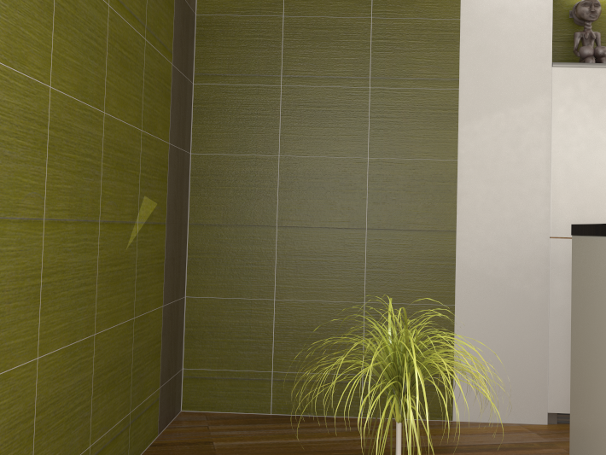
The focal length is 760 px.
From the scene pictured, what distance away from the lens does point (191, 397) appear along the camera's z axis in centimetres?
445

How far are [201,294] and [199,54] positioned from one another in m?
1.41

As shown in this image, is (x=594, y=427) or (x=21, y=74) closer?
(x=21, y=74)

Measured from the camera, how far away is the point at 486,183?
4356mm

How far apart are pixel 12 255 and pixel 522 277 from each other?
303 cm

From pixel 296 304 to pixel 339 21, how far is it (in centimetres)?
168

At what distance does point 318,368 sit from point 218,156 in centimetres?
136

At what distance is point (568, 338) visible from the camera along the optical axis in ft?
14.2

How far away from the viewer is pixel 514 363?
4343mm

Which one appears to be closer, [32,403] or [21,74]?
[21,74]

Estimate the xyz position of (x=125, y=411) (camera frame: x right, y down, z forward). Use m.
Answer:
(-0.76, 0.79, 3.32)

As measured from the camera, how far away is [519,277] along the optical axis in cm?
434

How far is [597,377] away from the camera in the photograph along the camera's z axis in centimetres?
325

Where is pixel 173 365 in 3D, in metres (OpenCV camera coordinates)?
(-0.71, 0.76, 4.22)

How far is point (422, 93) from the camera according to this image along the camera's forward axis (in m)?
4.38

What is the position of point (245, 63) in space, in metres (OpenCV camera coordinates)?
(-0.34, -0.97, 4.44)

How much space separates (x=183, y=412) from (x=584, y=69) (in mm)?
3052

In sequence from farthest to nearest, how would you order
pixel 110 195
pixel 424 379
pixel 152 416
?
1. pixel 152 416
2. pixel 110 195
3. pixel 424 379

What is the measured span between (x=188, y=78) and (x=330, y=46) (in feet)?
2.80

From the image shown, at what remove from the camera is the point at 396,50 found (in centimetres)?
438

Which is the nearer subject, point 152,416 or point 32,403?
point 32,403

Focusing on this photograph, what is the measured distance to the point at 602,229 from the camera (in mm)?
3200

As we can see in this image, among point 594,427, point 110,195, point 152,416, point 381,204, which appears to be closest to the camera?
point 110,195
